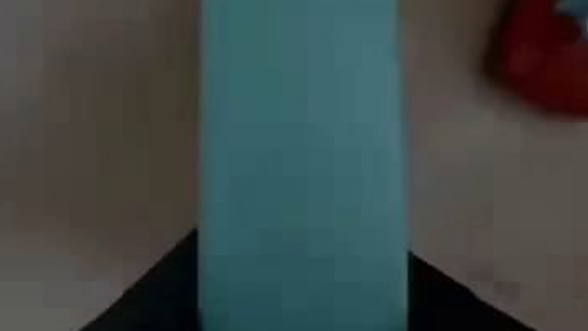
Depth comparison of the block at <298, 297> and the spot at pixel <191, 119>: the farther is the spot at pixel <191, 119>.
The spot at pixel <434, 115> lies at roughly 6 in from the camera.
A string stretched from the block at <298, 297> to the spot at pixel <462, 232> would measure 4 in.
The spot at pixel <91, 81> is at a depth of 5 in.
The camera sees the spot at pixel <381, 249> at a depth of 3 in.
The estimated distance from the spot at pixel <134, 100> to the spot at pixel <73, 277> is 2 in.
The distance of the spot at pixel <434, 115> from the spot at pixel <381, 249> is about 3 in.
